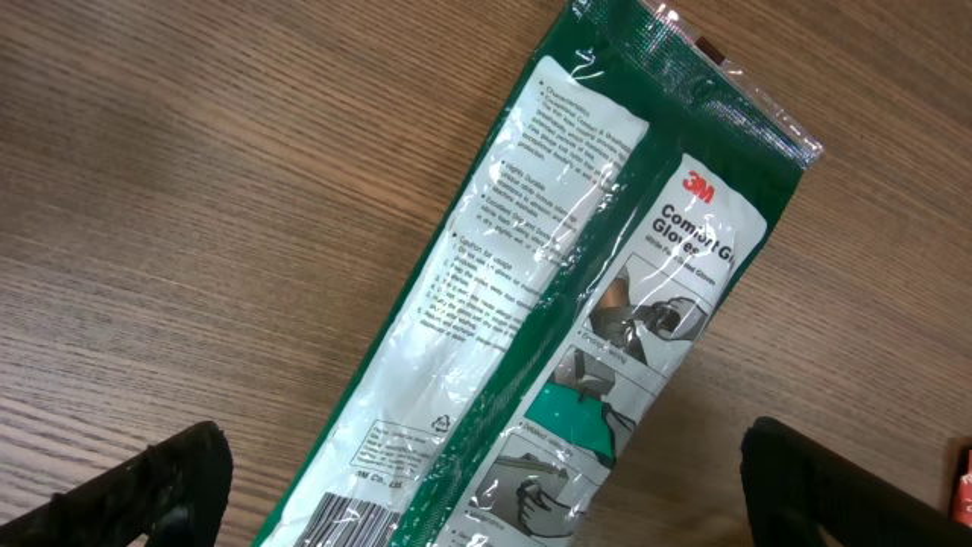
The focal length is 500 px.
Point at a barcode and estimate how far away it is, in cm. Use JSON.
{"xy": [353, 523], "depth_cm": 20.6}
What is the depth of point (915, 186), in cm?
24.6
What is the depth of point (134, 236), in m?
0.184
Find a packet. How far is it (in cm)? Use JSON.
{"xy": [643, 161], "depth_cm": 20.1}
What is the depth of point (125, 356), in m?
0.191
